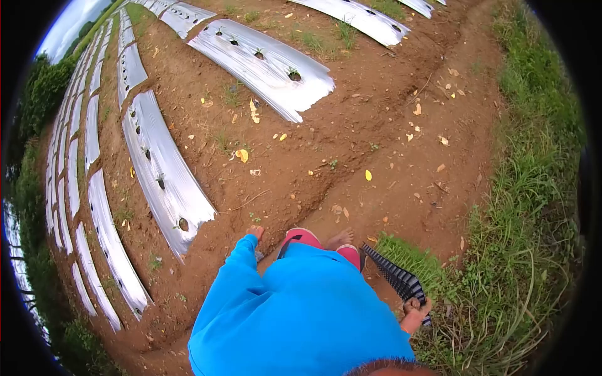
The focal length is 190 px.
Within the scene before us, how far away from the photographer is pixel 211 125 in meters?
1.521

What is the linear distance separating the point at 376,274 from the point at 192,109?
2.132 metres

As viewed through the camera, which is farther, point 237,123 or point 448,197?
point 237,123

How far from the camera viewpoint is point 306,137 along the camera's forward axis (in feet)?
4.298

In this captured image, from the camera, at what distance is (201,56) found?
5.113ft

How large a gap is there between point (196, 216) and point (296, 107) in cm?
106.1

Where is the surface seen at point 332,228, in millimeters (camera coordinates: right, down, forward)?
(229, 264, 1370)

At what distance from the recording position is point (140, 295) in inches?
51.70

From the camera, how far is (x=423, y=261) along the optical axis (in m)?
0.539

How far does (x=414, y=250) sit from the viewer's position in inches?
24.80

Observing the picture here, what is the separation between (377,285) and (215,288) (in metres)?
1.192

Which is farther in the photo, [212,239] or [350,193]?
[350,193]

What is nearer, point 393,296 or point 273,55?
point 393,296

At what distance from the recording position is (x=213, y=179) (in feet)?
4.579

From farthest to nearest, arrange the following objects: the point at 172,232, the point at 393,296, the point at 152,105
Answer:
the point at 152,105
the point at 172,232
the point at 393,296

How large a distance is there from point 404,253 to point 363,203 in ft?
2.272

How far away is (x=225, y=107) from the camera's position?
59.38 inches

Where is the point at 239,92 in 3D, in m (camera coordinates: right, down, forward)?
(-0.533, -0.860, 1.452)

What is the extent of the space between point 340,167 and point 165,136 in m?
1.508

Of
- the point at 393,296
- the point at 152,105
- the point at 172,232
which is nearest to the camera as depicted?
the point at 393,296

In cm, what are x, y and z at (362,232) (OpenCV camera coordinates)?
(43.7, 29.1, 130.9)

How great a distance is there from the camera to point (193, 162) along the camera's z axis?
56.93 inches

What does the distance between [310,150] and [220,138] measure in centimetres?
75.3
